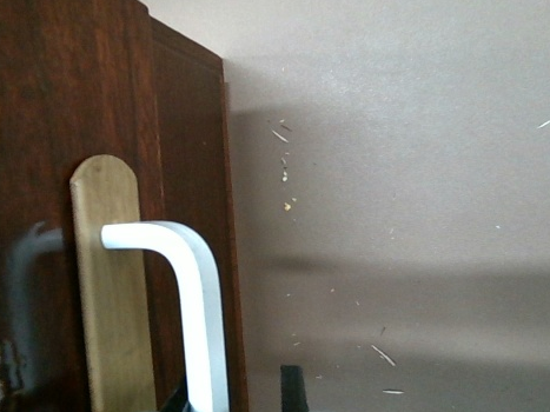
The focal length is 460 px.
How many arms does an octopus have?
Eight.
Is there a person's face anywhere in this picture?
No, there isn't.
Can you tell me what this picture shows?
It shows a white bent handle on a tan backing plate, fixed to dark reddish-brown wood, beside a plain greyish surface.
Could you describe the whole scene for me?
On the left is glossy dark reddish-brown wood with a rounded tan plate and a white bent handle. The rest of the view is mostly a plain greyish surface dotted with small pale specks and slivers. Dark tips, probably part of the gripper, poke in at the bottom edge.
Can you tell me whether the white bar handle at pixel 201,325 or pixel 336,193 is closer to the camera?
white bar handle at pixel 201,325
